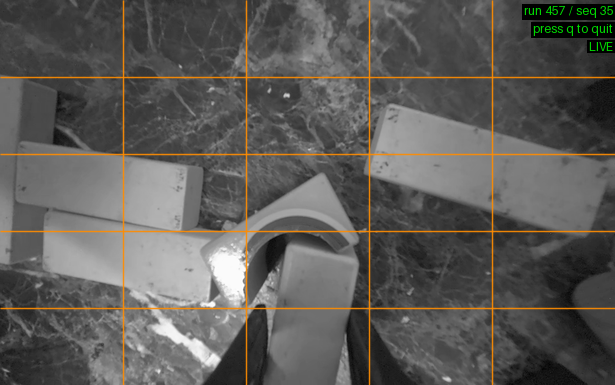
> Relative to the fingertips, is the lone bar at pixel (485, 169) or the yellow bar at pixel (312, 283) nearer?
The yellow bar.
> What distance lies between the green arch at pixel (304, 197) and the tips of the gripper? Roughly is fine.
Approx. 2in.
